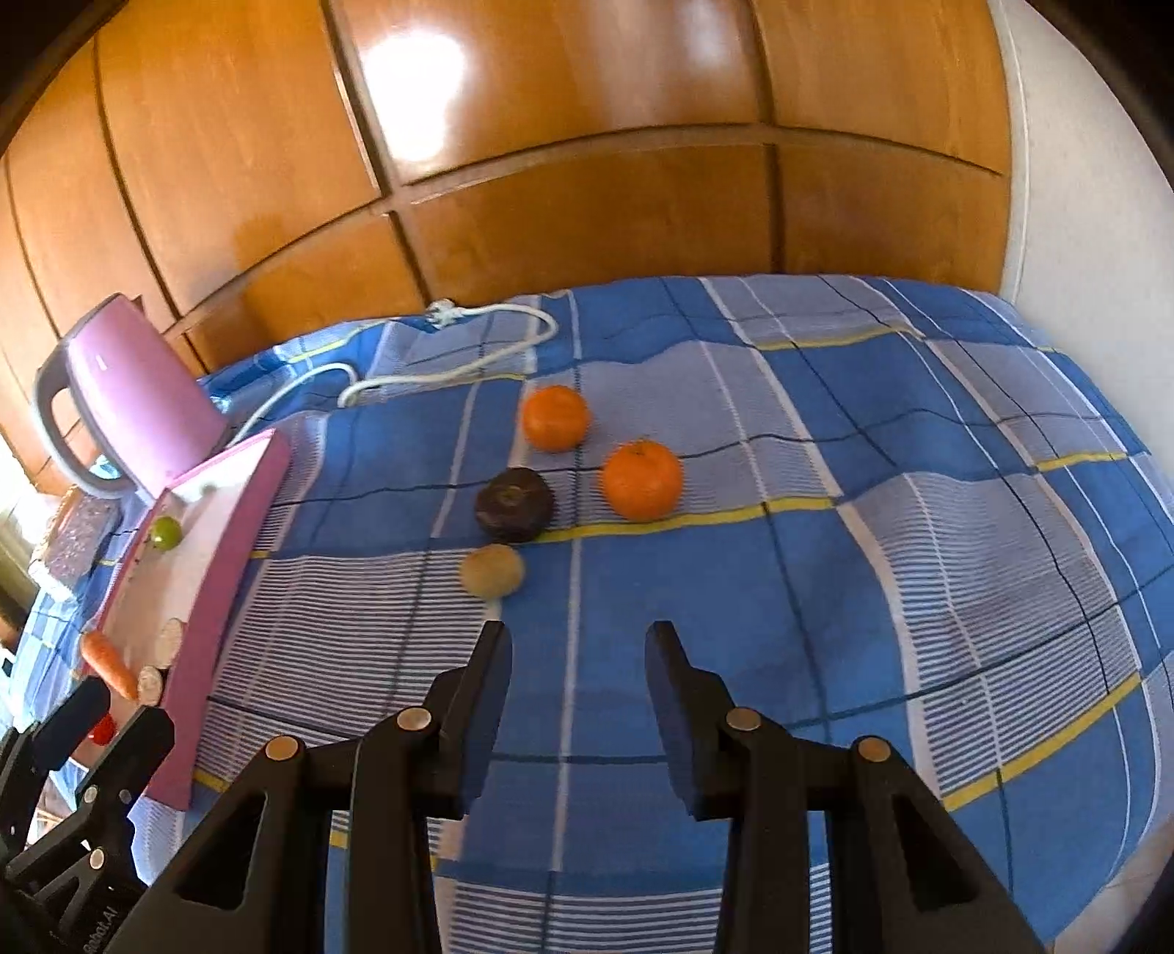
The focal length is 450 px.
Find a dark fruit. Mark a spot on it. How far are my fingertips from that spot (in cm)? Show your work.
Where the fingertips would meet: at (581, 635), depth: about 12.9 cm
Dark fruit: at (515, 505), depth: about 21.0 cm
Forward = object depth - fingertip depth = 21.0 - 12.9 = 8.1 cm
Right of the fingertips: about -3.0 cm
Down from the fingertips: about -3.9 cm
Total distance = sqrt(forward^2 + right^2 + down^2) = sqrt(8.1^2 + (-3.0)^2 + (-3.9)^2) = 9.5 cm
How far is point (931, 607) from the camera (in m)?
0.138
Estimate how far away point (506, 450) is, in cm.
26.9
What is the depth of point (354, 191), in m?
0.332
